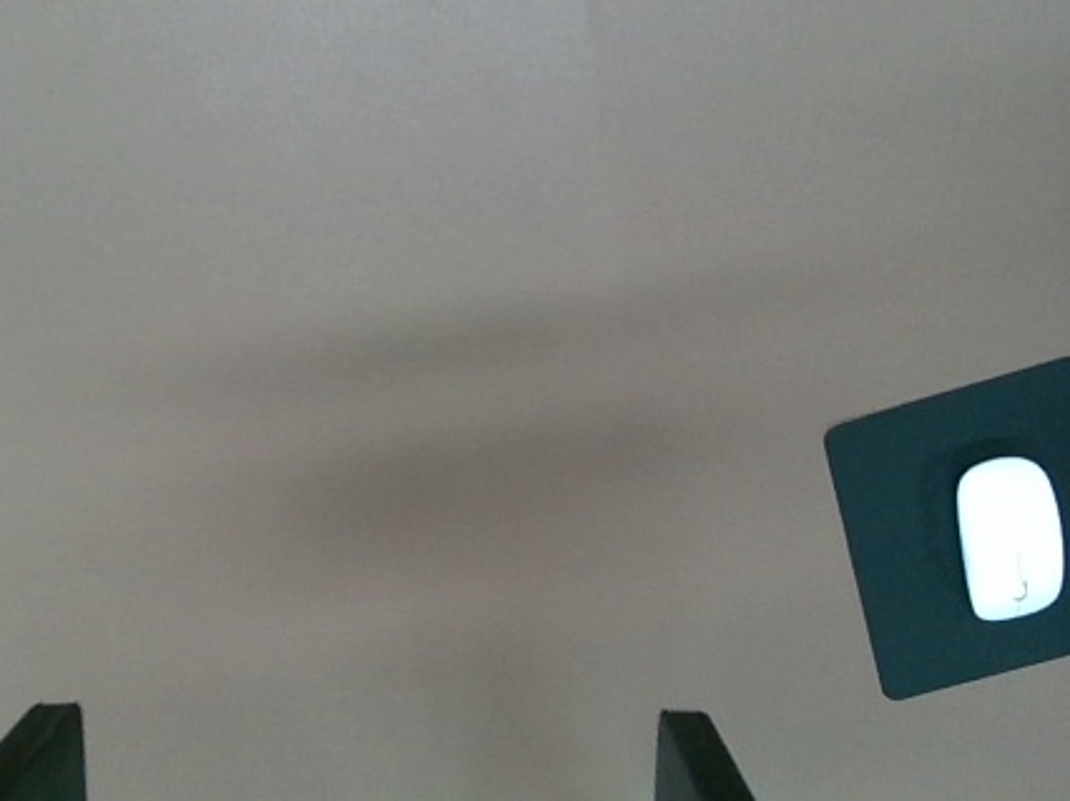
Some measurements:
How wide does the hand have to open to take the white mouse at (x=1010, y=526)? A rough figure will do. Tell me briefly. Roughly 0.06 m.
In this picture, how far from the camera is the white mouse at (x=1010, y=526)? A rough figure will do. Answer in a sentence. It's roughly 0.60 m from the lens.
